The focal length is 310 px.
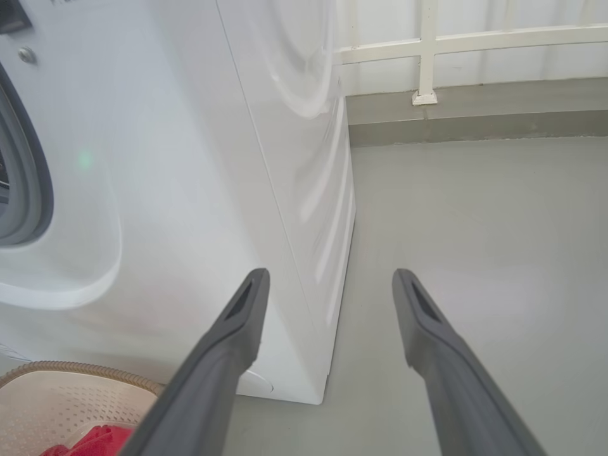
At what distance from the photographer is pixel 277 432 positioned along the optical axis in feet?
1.36

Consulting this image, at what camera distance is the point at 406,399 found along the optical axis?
1.359 ft

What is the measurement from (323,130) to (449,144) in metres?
0.69

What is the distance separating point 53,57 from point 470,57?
1.24m

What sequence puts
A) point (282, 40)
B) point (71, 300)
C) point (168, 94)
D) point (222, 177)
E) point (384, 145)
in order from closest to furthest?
point (168, 94) < point (222, 177) < point (282, 40) < point (71, 300) < point (384, 145)

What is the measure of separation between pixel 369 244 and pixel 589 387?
42.8 centimetres

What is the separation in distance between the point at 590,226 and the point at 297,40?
0.67m

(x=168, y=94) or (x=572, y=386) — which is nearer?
(x=168, y=94)

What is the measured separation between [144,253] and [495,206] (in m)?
0.72

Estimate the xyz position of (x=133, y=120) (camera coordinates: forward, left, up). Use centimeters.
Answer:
(17.0, 8.8, 5.6)

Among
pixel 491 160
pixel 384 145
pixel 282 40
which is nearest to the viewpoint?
pixel 282 40

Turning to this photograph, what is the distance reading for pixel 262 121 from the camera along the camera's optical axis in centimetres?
22.9

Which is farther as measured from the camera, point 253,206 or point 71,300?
point 71,300

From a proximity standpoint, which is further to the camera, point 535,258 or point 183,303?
point 535,258

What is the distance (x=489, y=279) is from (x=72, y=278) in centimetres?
62.0

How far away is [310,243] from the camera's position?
0.35 meters

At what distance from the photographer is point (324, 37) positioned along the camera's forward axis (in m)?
0.42

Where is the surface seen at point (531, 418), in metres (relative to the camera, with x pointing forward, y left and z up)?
(0.362, -0.296, -0.247)

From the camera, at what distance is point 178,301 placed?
0.28m

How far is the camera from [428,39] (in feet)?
3.05

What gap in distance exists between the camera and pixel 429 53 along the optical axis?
0.95 m

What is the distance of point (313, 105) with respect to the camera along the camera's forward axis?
1.185ft

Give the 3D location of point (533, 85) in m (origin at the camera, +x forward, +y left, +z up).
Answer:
(1.009, -0.759, 0.473)
